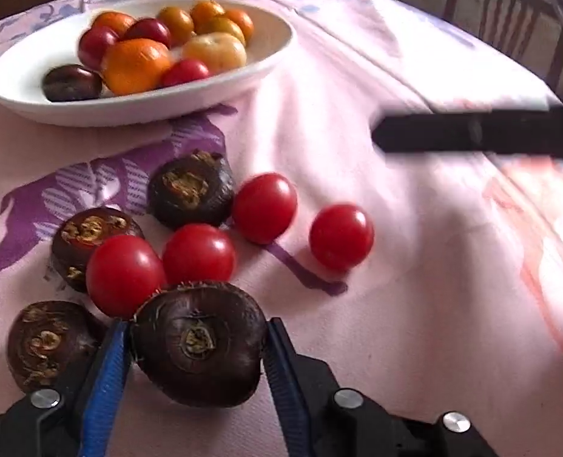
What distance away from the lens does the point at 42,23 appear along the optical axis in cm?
39.6

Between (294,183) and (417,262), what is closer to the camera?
(417,262)

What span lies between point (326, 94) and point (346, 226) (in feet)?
0.522

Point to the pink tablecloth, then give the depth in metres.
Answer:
(413, 353), 0.141 metres

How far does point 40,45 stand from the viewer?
272mm

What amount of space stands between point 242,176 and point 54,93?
13.3cm

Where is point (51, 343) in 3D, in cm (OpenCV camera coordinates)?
(-7.6, 4.0, 10.5)

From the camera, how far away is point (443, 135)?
117 mm

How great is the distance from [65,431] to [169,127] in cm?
20.3

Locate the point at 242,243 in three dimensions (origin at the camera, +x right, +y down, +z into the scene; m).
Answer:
(-0.018, 0.007, 0.172)

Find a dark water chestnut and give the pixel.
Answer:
[197,343]

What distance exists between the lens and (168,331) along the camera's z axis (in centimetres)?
10.3

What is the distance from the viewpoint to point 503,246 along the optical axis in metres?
0.183

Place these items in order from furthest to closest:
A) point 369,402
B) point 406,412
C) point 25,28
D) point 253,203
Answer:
1. point 25,28
2. point 253,203
3. point 406,412
4. point 369,402

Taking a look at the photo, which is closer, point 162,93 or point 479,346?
point 479,346

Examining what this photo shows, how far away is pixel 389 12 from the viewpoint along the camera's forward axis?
1.437 ft

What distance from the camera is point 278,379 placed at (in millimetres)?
94

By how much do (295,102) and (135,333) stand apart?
20.8 centimetres

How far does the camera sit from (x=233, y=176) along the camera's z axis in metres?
0.199
